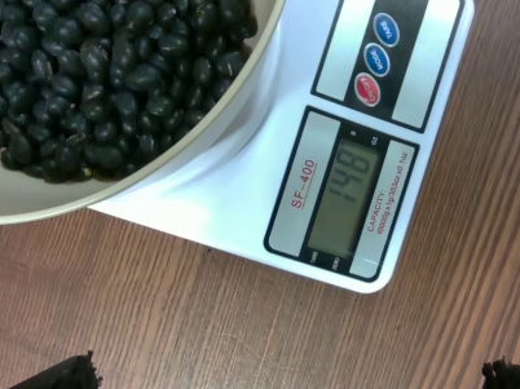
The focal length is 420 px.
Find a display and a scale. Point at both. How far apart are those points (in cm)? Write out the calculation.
Display: at (340, 215), depth: about 19.1 cm
Scale: at (294, 198), depth: about 18.8 cm
Offset in the image plane: about 2.2 cm
Depth offset = 19.1 - 18.8 = 0.3 cm
Straight-line distance = sqrt(offset in the image plane^2 + depth offset^2) = sqrt(2.2^2 + 0.3^2) = 2.2 cm
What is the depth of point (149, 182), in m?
0.119
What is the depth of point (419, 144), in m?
0.193
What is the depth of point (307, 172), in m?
0.188
